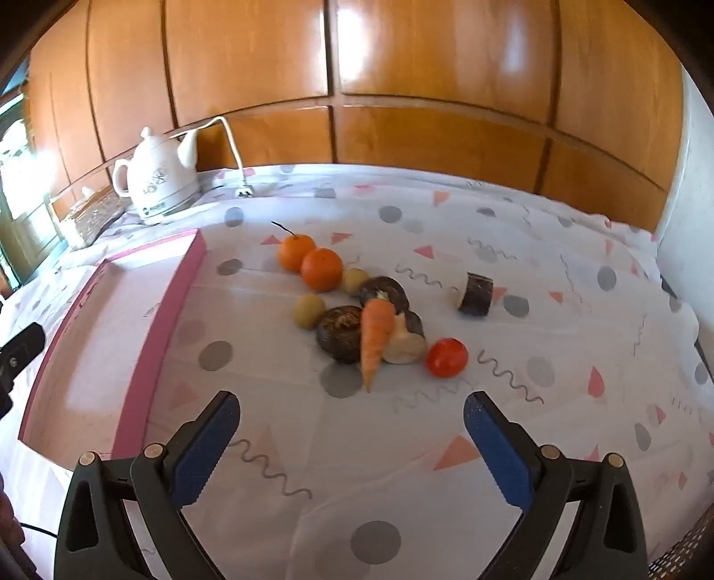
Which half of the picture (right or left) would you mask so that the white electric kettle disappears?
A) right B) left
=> B
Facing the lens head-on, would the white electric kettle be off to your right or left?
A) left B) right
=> B
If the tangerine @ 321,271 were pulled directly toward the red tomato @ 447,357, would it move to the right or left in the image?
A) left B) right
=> B
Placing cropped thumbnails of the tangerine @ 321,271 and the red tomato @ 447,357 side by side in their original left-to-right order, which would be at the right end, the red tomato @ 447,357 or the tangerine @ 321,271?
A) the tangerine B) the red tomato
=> B
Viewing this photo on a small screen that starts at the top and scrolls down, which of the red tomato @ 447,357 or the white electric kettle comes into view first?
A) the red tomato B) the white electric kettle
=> B
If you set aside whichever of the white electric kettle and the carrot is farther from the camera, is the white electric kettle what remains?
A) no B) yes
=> A
